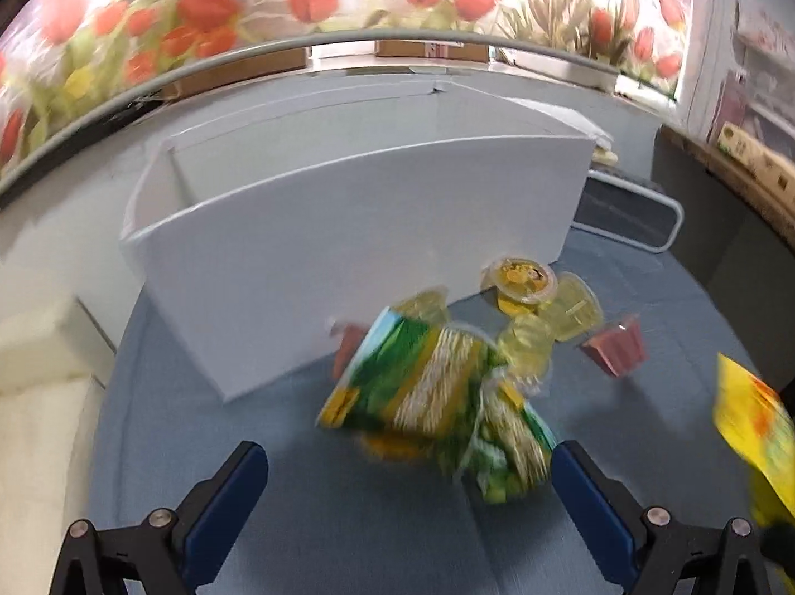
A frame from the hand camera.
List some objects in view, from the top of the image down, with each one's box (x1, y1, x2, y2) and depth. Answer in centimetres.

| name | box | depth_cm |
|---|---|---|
| white box | [121, 79, 594, 399] | 12.4 |
| green snack packet | [318, 309, 555, 503] | 13.6 |

